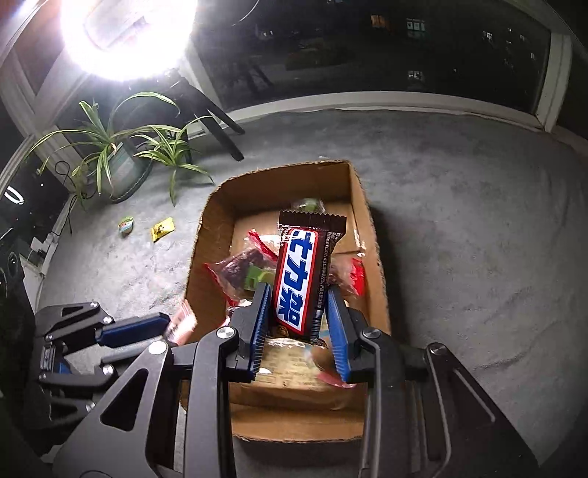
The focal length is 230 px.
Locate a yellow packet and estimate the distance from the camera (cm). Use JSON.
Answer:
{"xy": [162, 229], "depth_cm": 33.0}

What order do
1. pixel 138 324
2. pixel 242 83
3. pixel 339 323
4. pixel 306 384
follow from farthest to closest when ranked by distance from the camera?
1. pixel 242 83
2. pixel 306 384
3. pixel 138 324
4. pixel 339 323

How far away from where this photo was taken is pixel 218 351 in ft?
0.222

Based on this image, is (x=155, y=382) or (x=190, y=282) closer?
(x=155, y=382)

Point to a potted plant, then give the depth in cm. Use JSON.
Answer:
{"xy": [110, 154], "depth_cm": 34.3}

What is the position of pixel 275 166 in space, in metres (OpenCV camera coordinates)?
(-0.031, -0.106, 0.351)

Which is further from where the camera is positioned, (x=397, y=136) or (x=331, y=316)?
(x=397, y=136)

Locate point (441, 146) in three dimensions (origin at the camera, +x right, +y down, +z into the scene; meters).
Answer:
(0.244, -0.144, 0.300)

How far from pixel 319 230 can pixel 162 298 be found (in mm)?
261

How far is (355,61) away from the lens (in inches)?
13.40

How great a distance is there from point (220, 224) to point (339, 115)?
1.006 ft

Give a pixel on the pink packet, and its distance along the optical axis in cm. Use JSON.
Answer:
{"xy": [182, 320], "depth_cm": 12.2}

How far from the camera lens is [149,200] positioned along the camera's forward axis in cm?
39.8

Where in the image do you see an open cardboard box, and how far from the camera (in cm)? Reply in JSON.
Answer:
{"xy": [210, 235], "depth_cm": 24.4}

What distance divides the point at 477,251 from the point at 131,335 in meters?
0.343

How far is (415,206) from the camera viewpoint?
256 millimetres

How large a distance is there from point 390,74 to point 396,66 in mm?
24

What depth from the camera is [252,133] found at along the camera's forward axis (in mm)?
422

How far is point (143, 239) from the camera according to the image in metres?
0.341

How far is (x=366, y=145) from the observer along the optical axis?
0.333 m

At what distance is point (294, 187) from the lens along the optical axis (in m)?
0.270
